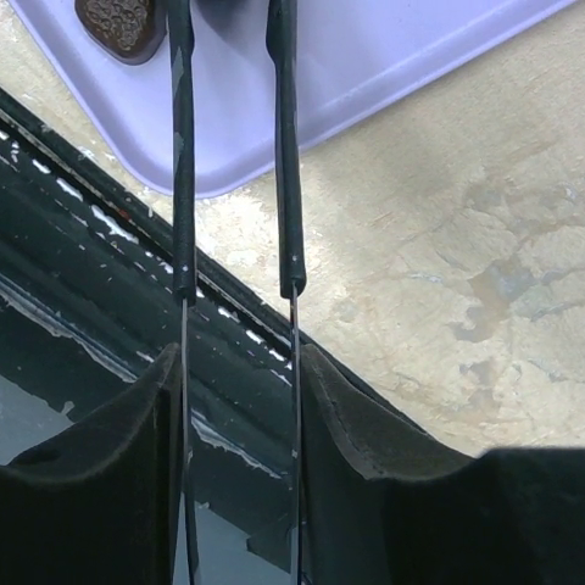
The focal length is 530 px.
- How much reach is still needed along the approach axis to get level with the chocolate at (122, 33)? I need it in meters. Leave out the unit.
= 0.108
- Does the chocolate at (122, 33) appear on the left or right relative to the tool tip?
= left
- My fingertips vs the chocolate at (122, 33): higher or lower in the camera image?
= lower
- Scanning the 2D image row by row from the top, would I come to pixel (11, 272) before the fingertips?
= yes
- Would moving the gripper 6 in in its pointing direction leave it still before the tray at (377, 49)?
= no
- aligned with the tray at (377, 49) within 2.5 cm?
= no
